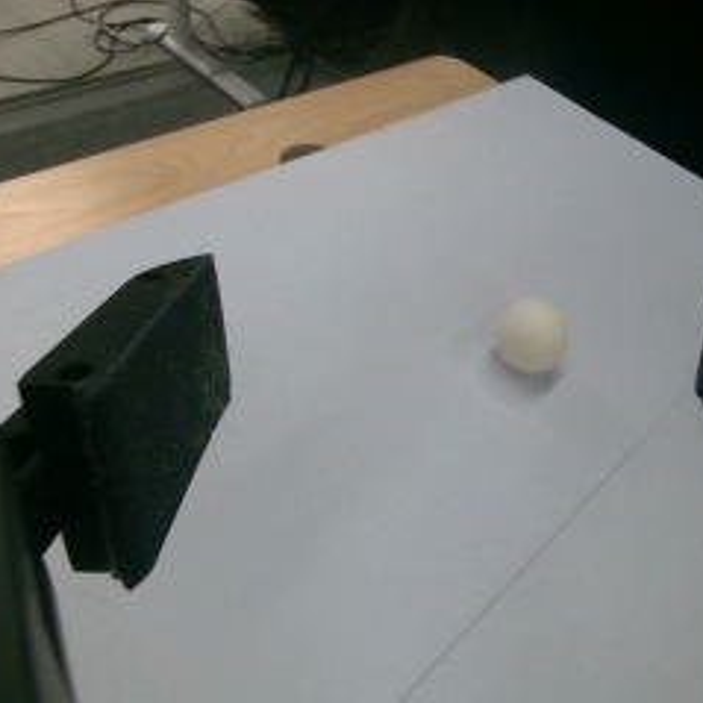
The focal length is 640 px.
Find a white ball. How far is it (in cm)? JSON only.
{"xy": [533, 333], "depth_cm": 33.2}
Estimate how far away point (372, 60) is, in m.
1.608
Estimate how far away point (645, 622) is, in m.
0.273
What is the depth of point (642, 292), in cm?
42.6
